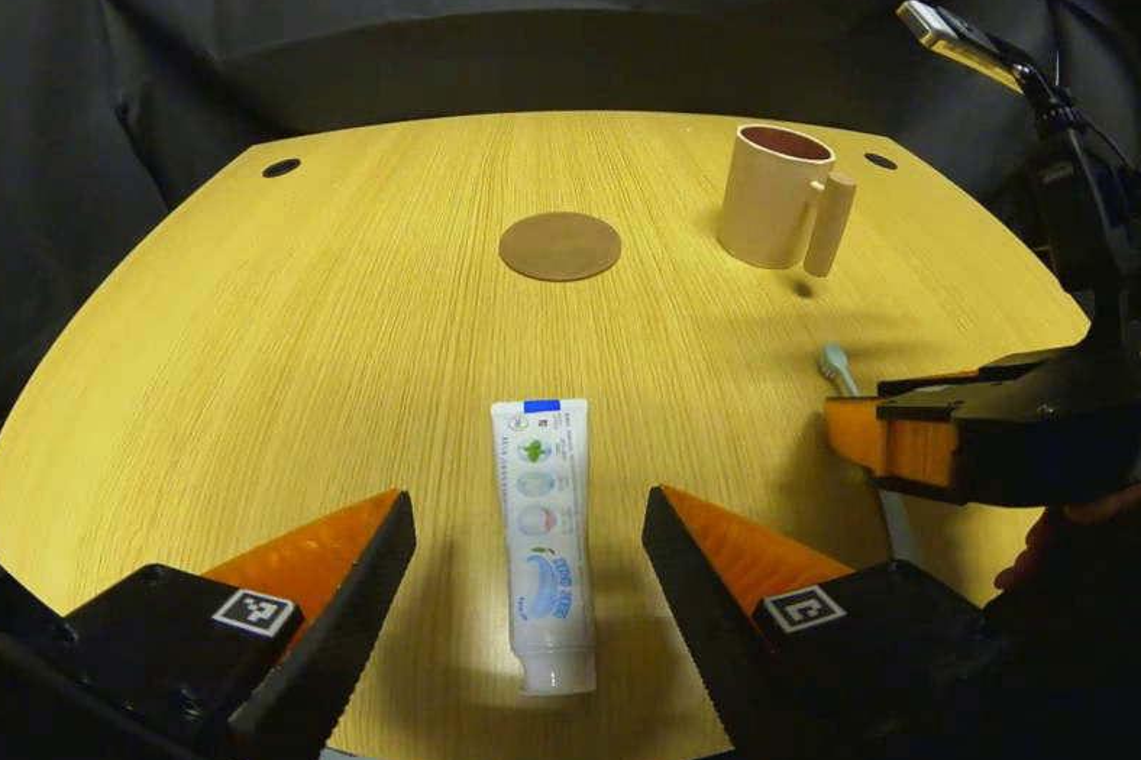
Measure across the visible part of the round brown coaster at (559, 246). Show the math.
Actual size ≈ 8.7 cm
Opposite edges: (498, 246), (620, 246)
Size in the image = 620 − 498 = 122 px
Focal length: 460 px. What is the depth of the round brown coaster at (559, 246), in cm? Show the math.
Distance = focal length × actual size / size in the image = 460 × 8.7 / 122 = 32.8 cm
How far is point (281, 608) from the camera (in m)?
0.07
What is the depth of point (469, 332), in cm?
27.0
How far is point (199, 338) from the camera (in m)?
0.27
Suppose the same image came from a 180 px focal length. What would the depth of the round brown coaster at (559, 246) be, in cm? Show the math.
Distance = focal length × actual size / size in the image = 180 × 8.7 / 122 = 12.8 cm
